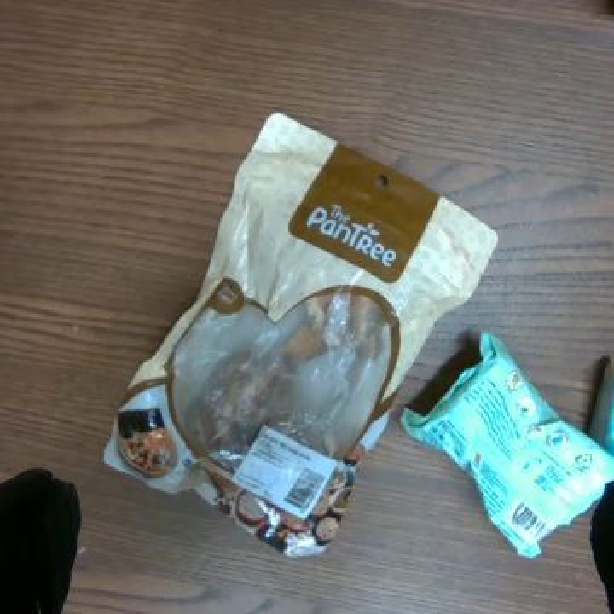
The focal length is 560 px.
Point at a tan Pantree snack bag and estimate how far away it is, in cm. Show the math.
Location: (352, 254)
Edges: (216, 505), (388, 168)
Size in the image = √((388 − 216)² + (505 − 168)²) = 378 px
Physical size ≈ 21.7 cm
Depth = focal length × physical size ÷ size in the image = 560 × 21.7 ÷ 378 = 32.1 cm
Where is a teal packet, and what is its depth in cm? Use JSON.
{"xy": [541, 469], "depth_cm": 31.1}
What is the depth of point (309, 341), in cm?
31.2
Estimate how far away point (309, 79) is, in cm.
33.7
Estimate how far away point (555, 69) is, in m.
0.332
